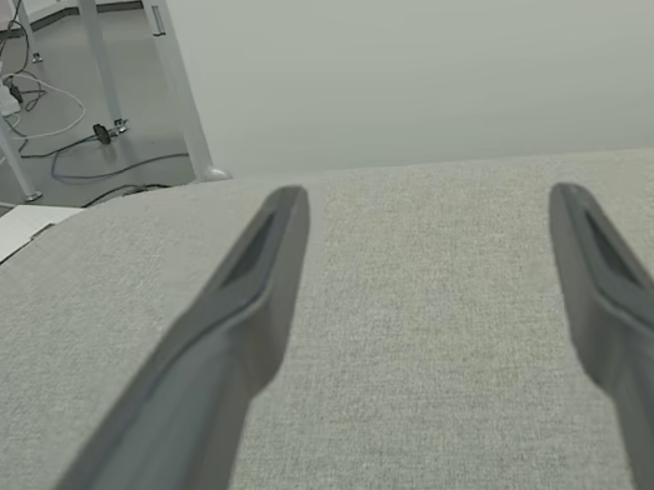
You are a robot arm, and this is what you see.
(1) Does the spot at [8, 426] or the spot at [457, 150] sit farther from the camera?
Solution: spot at [457, 150]
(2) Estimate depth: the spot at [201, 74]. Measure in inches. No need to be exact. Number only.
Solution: 29
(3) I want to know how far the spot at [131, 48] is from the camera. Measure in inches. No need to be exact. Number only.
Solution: 94
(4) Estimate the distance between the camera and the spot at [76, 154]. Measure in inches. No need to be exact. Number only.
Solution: 63
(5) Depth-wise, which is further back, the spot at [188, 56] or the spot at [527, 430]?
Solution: spot at [188, 56]
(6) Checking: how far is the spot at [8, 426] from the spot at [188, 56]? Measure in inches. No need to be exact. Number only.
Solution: 20
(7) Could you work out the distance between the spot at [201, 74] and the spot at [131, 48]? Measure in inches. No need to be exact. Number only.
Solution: 73
